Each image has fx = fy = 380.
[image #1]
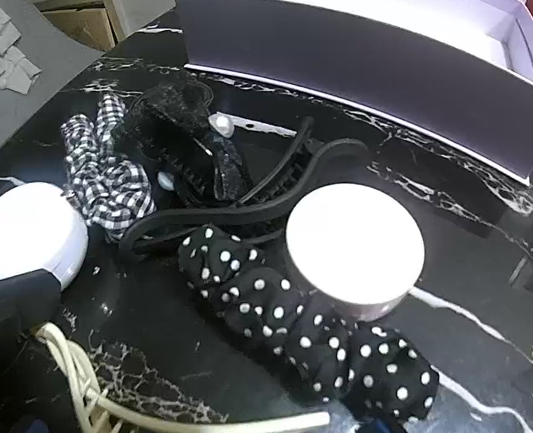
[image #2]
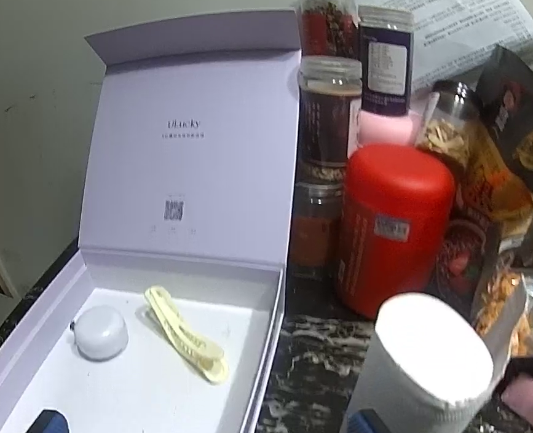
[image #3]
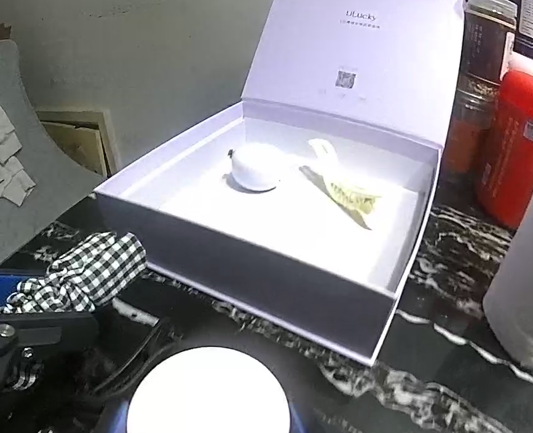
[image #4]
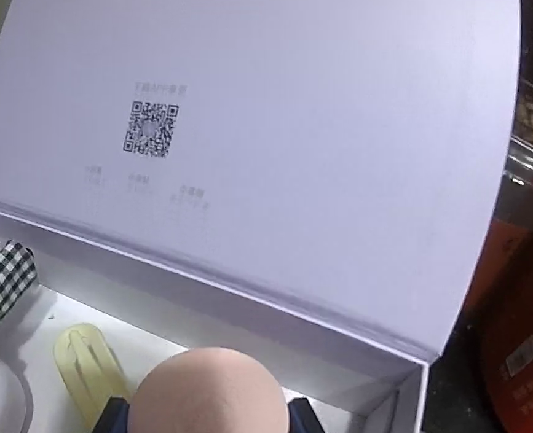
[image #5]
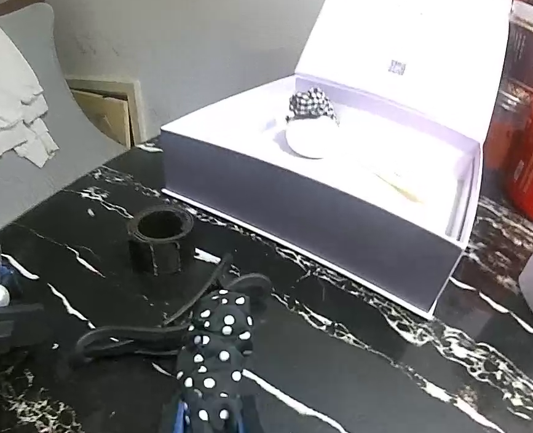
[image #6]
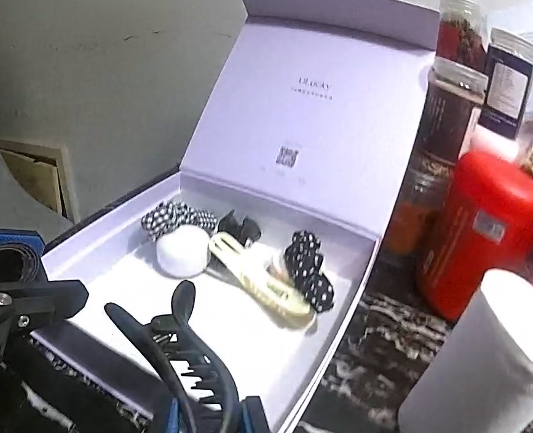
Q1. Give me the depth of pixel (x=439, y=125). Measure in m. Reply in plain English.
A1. Depth: 0.346 metres.

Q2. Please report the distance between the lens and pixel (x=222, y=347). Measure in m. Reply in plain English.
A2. Maybe 0.275 metres.

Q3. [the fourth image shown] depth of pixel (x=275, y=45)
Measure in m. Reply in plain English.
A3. Approximately 0.112 metres.

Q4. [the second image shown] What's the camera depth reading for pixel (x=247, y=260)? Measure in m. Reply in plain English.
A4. Approximately 0.343 metres.

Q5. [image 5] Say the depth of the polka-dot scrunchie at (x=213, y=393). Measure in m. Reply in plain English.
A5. That's 0.102 metres.

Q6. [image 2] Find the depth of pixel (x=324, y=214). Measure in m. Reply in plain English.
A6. 0.378 metres, roughly.

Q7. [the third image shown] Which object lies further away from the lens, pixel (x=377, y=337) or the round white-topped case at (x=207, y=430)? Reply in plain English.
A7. Pixel (x=377, y=337) is farther.

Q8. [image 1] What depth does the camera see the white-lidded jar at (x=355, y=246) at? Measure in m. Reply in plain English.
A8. 0.128 metres or so.

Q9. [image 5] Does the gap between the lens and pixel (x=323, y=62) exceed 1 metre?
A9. Nope.

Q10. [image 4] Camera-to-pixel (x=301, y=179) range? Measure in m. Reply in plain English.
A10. The depth is 0.112 metres.

